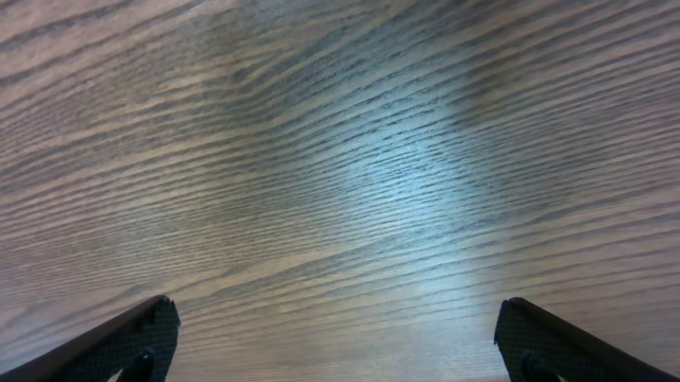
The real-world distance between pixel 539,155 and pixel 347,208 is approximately 8cm.
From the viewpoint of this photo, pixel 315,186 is 14cm away.
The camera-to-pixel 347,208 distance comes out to 15cm.
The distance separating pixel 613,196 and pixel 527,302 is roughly 8cm.
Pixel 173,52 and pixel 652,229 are 19cm apart.
